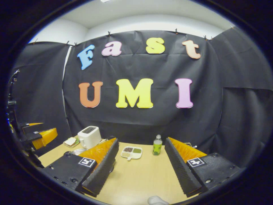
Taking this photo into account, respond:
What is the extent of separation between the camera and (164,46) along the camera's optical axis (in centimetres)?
76.1

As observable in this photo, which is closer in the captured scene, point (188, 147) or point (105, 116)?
point (188, 147)

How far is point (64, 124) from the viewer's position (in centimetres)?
87.5

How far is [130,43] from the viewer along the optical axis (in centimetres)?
82.5

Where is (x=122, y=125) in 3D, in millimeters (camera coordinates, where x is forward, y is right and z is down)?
(878, -145, 261)

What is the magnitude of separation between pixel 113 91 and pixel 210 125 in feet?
3.599

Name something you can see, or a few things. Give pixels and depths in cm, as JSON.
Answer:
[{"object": "green bottle", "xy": [157, 145], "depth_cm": 55.6}, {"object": "sandwich", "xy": [70, 142], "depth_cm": 60.7}]

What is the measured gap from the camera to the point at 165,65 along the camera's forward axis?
2.575 feet

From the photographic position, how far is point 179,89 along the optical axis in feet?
2.513

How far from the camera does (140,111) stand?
84.8cm

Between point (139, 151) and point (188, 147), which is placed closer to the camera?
point (188, 147)

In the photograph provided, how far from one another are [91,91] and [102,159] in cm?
95.5

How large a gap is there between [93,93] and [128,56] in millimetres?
574

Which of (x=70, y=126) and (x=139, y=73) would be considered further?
(x=70, y=126)

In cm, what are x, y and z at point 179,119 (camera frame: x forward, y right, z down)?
(78.1, 40.6, 18.3)

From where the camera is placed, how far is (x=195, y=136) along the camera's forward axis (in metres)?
0.749

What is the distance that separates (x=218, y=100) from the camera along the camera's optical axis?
2.172ft

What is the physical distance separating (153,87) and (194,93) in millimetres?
401
